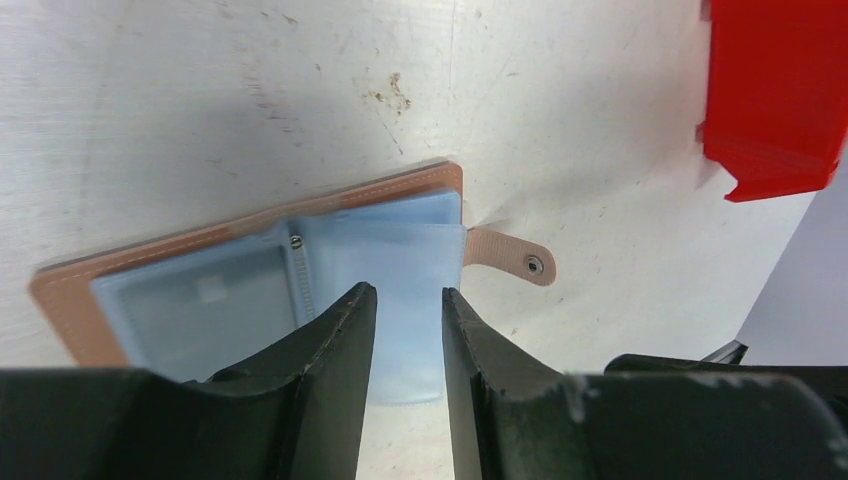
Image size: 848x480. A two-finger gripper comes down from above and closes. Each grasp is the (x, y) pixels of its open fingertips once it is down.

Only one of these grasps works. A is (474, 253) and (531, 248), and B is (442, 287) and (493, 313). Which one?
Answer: A

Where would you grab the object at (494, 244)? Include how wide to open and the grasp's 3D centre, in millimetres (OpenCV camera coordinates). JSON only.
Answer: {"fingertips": [[490, 283], [528, 208]], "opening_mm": 44, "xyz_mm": [45, 1, 225]}

